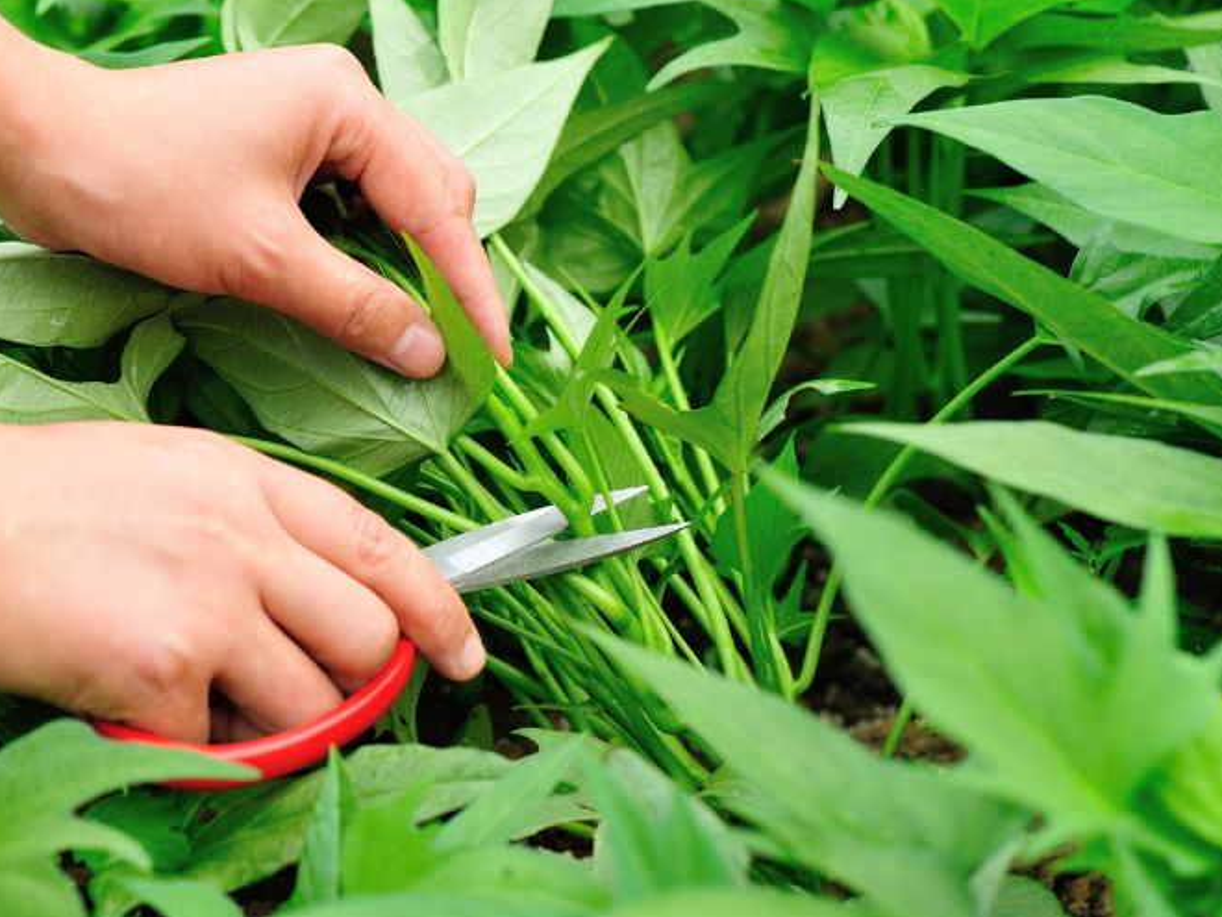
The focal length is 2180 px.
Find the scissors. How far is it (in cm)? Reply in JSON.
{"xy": [376, 697], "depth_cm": 60.4}
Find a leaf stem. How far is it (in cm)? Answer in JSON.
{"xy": [880, 493], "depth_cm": 65.3}
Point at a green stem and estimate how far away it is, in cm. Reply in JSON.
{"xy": [652, 484], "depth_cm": 70.6}
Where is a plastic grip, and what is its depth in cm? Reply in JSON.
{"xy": [289, 740], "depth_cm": 58.5}
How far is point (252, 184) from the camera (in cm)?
66.4
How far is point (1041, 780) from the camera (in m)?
0.449
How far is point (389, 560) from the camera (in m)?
0.607
